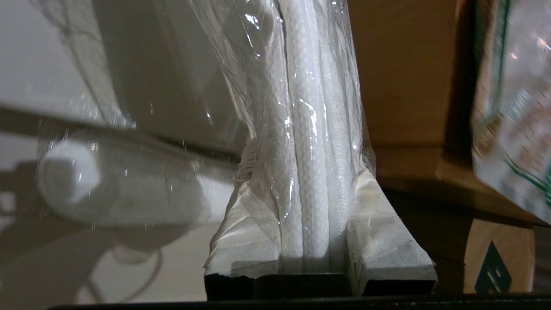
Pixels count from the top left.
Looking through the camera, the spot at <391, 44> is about 8.4 in away.
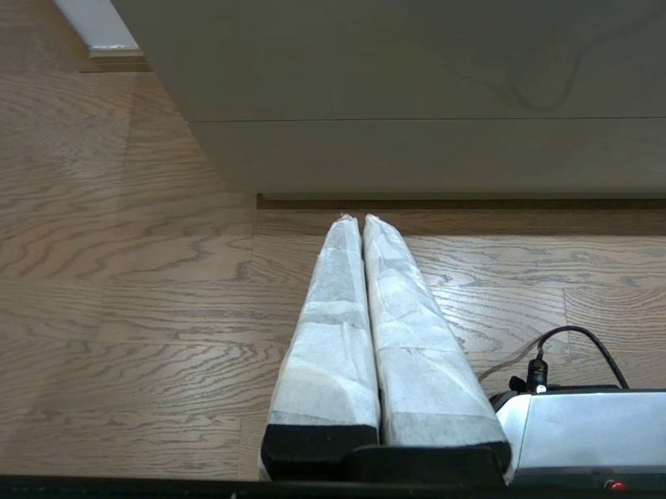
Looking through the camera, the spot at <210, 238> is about 37.2 in away.
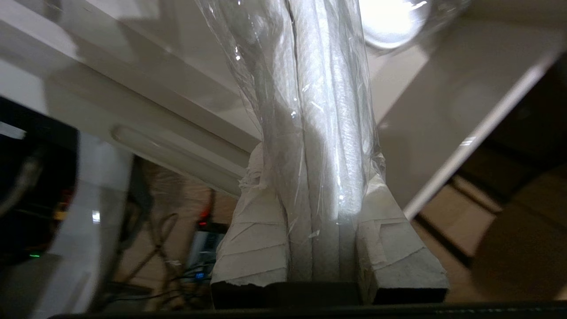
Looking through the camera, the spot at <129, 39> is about 12.7 in away.
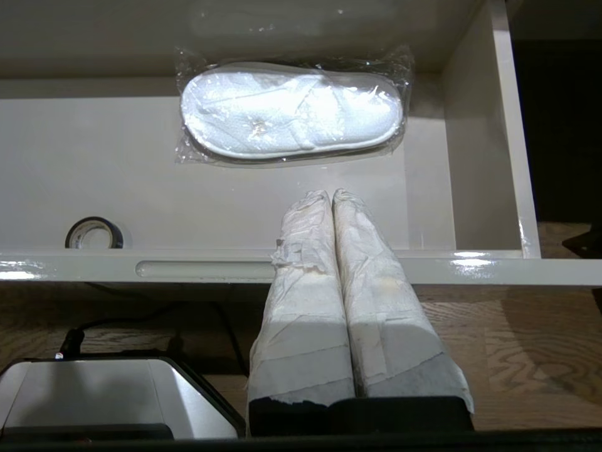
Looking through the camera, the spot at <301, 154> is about 20.2 in away.
